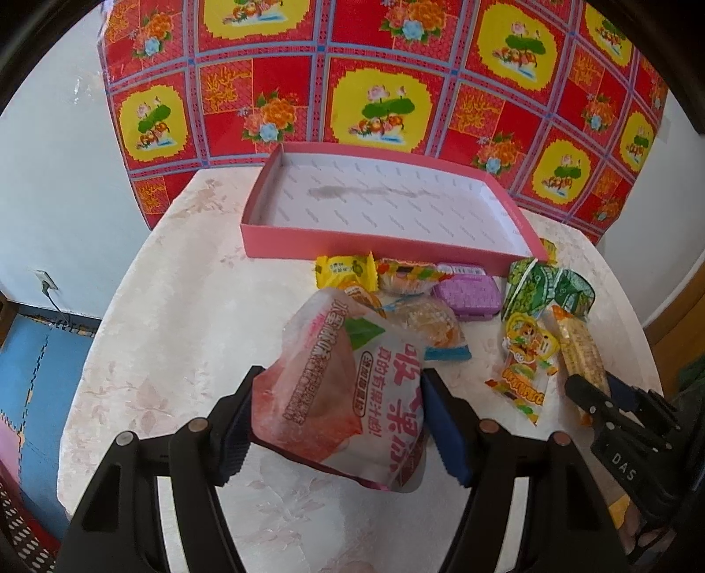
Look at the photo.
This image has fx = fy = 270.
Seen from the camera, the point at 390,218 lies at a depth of 25 cm.
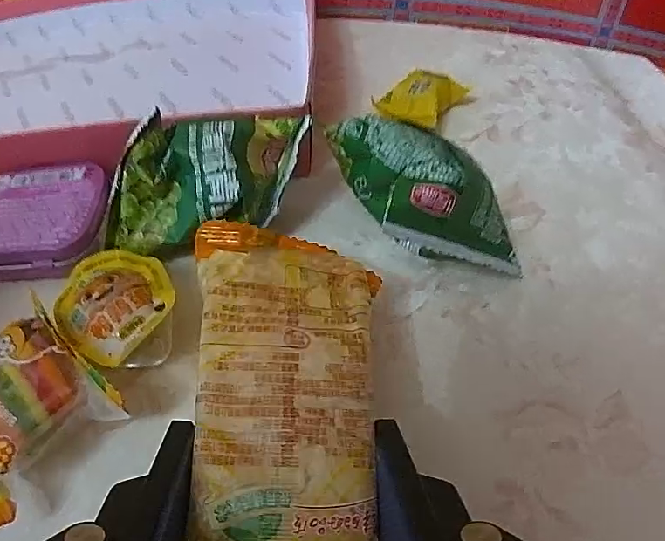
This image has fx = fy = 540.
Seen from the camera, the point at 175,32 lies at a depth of 28 cm.
